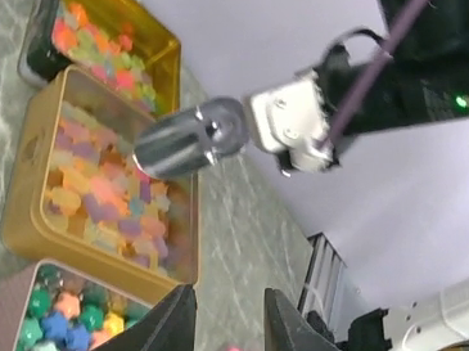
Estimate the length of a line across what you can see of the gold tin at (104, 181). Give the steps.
Physical span ~ 19.6 cm
Endpoints: (18, 149), (199, 217)
Apparent span = sqrt((199 - 18)**2 + (217 - 149)**2) = 193 px
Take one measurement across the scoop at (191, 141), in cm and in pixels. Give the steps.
Physical span ~ 5.3 cm
Endpoints: (180, 112), (202, 167)
Apparent span = sqrt((202 - 180)**2 + (167 - 112)**2) = 59 px
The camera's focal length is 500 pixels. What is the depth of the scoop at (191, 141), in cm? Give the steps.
Distance = focal length * physical span / apparent span = 500 * 5.3 / 59 = 44.9 cm
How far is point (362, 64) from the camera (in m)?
0.384
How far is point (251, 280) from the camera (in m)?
0.691
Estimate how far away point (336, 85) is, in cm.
38.5
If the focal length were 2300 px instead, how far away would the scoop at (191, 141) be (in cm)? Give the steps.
Distance = focal length * physical span / apparent span = 2300 * 5.3 / 59 = 206.6 cm
